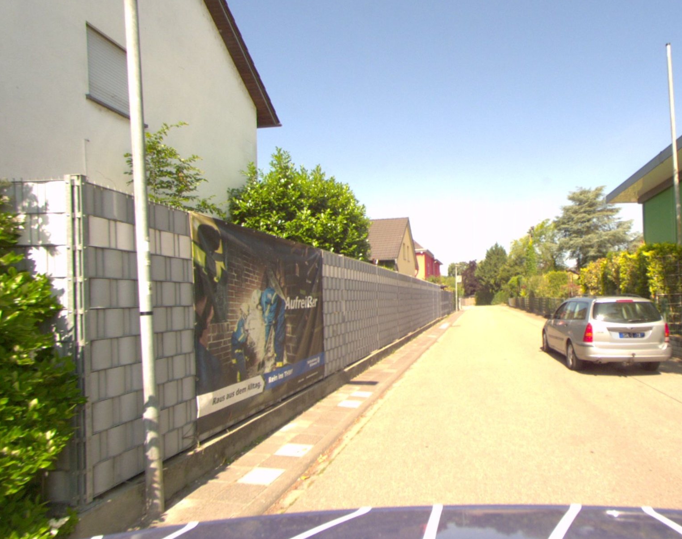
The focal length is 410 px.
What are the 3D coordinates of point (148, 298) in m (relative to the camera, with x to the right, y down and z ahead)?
(-1.38, 0.24, 3.54)

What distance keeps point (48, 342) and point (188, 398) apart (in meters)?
1.21

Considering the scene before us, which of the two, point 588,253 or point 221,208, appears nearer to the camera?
point 221,208

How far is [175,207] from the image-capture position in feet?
28.0

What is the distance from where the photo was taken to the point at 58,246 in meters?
2.94

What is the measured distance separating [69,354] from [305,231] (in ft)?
28.1

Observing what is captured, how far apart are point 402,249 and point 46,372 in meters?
27.1

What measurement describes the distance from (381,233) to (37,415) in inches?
1101

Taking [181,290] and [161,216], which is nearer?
[181,290]

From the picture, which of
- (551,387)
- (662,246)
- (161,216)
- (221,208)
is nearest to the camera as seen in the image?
(551,387)

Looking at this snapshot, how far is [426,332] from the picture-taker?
58.4ft

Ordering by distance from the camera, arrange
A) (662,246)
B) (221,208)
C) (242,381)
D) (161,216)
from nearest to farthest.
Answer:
(242,381) < (161,216) < (221,208) < (662,246)

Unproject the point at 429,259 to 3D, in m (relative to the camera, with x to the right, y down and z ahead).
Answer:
(10.19, -1.13, 44.59)

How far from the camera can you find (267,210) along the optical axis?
37.4ft

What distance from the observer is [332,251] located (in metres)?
12.1

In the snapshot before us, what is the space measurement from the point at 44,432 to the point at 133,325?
768 mm

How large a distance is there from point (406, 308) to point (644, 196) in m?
11.5

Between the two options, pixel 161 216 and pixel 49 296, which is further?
pixel 161 216

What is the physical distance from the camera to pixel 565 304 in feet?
64.6

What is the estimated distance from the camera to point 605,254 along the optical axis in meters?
53.9

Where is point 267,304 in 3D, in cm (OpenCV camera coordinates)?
(-79, 43, 516)

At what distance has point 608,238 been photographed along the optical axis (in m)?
49.5

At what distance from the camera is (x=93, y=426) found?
306 centimetres
